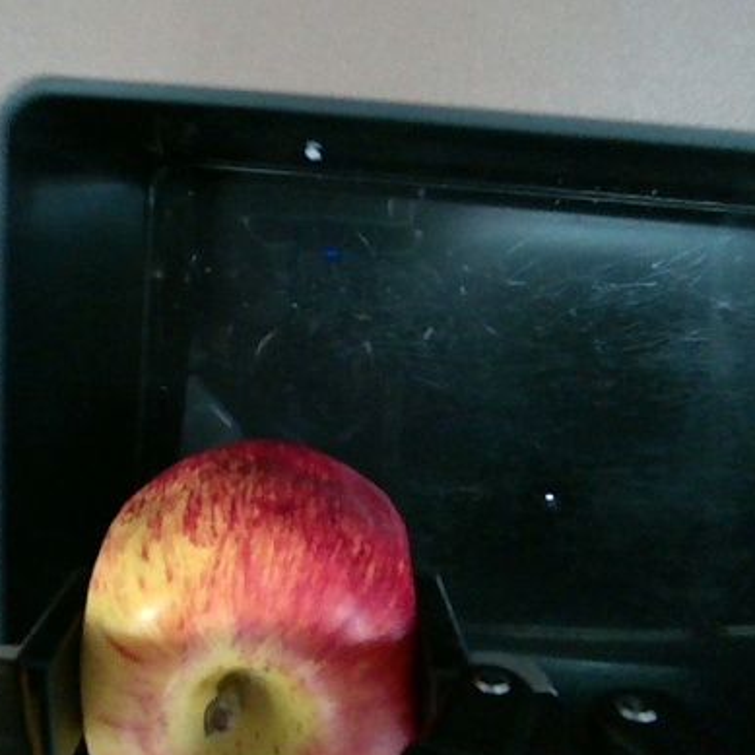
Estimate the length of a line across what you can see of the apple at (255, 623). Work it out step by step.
Real size ≈ 5.8 cm
Opposite edges: (84, 623), (416, 623)
Size in the image = 416 - 84 = 332 px
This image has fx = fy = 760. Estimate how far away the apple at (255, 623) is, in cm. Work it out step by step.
Depth = focal length * real size / size in the image = 760 * 5.8 / 332 = 13.3 cm
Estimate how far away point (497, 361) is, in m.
0.26
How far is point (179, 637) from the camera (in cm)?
12.4
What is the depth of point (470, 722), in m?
0.10
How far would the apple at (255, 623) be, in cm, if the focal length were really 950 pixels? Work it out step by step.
Depth = focal length * real size / size in the image = 950 * 5.8 / 332 = 16.6 cm
